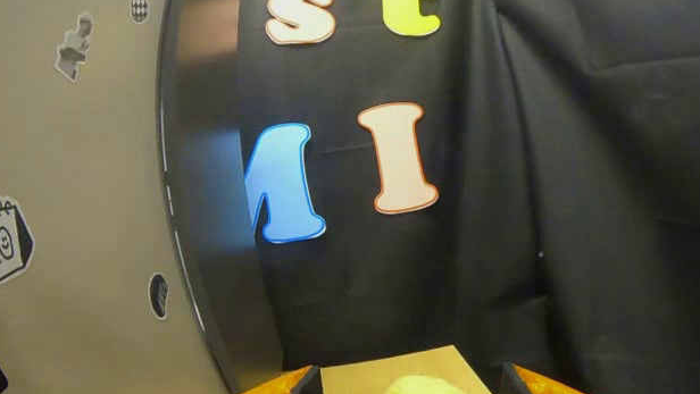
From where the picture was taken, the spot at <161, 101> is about 0.300 meters away.
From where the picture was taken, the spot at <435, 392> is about 0.452 meters away.
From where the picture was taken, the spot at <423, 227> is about 0.814 meters away.
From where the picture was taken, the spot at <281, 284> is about 0.770 meters away.
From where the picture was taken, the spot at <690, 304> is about 0.455 meters away.
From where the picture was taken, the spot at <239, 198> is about 0.550 meters away.
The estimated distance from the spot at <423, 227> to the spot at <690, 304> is 0.643 meters.
